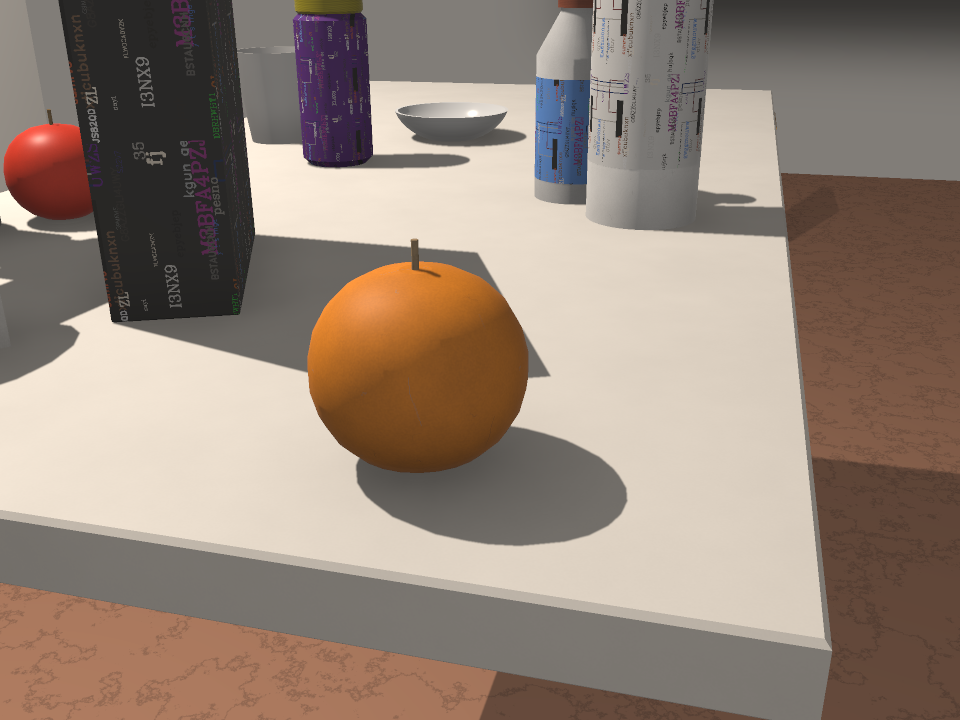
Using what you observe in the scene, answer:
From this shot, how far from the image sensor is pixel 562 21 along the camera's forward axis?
0.669m

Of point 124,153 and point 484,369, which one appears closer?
point 484,369

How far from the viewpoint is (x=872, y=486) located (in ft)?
6.391

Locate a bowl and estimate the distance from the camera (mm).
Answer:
(451, 126), 919 mm

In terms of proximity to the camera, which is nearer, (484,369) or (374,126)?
(484,369)

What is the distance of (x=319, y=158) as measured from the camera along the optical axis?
32.62 inches

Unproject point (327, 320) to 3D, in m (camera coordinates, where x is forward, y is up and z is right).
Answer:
(0.311, 0.013, -0.050)

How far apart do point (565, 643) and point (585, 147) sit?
0.478 metres

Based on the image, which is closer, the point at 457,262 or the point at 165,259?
the point at 165,259

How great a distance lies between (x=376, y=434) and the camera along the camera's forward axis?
0.991ft

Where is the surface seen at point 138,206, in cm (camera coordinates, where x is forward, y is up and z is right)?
(45.6, 7.3, -16.3)

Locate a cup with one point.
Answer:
(270, 94)

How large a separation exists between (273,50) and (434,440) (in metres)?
0.775

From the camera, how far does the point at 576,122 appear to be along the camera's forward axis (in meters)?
0.677

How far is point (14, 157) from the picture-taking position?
2.073 ft

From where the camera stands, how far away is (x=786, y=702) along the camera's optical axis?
25.8 centimetres

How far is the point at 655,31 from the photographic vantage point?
1.918 ft

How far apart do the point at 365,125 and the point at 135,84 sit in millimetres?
408

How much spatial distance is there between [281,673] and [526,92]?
929 millimetres
